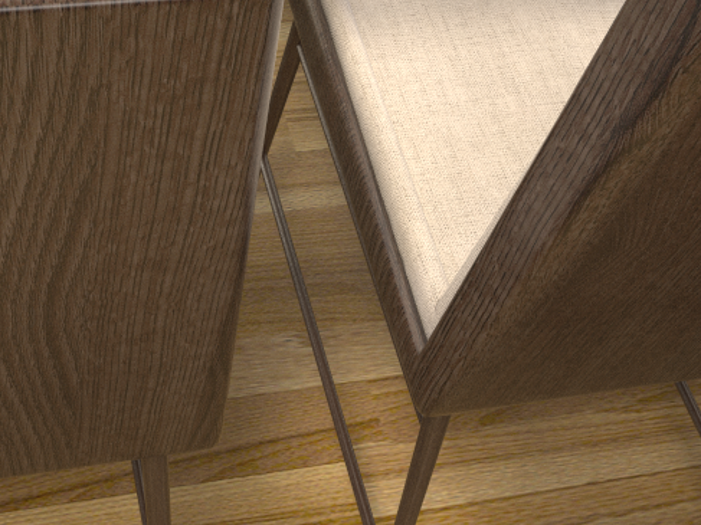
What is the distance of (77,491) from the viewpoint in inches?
51.4

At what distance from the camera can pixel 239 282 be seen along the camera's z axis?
698 millimetres

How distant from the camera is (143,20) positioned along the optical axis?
18.6 inches

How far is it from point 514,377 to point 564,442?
1.81ft

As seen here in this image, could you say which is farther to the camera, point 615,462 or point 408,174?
point 615,462

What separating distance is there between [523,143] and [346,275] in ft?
1.66

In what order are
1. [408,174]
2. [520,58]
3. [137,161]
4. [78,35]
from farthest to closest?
[520,58] → [408,174] → [137,161] → [78,35]

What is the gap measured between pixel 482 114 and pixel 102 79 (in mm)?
605

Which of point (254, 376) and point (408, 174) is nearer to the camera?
point (408, 174)

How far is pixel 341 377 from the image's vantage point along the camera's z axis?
1443mm

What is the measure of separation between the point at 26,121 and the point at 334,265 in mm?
1027

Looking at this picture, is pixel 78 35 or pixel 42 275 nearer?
pixel 78 35

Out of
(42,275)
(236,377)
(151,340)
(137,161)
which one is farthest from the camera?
(236,377)

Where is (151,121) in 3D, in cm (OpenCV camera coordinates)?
(-8, -6, 53)

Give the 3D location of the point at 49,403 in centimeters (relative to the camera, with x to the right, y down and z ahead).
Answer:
(-18, 9, 77)

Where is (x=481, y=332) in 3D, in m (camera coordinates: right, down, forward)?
(0.08, 0.05, 0.86)

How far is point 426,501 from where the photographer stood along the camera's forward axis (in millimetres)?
1378

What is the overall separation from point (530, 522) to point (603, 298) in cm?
61

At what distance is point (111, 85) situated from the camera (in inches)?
19.8

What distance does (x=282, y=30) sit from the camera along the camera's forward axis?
1743mm

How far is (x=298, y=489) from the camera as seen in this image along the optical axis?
4.45 feet

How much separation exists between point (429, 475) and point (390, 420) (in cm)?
35

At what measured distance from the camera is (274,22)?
19.8 inches
